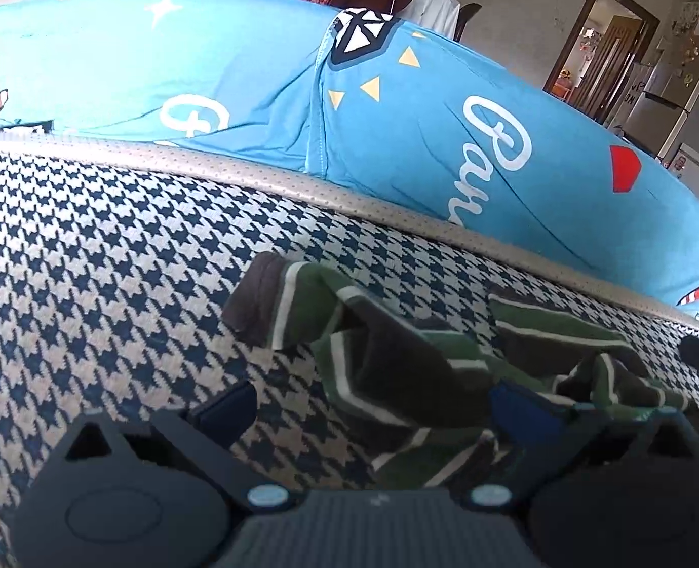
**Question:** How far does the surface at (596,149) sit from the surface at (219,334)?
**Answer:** 42.7 centimetres

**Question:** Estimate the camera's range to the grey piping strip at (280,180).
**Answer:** 34.5 centimetres

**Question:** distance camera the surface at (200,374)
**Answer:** 20.3 centimetres

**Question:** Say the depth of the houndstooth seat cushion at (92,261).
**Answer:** 23.1 centimetres

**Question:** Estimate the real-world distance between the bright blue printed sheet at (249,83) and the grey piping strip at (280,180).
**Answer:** 10.3 centimetres

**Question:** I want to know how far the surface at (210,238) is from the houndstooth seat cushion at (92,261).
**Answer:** 9.6 centimetres

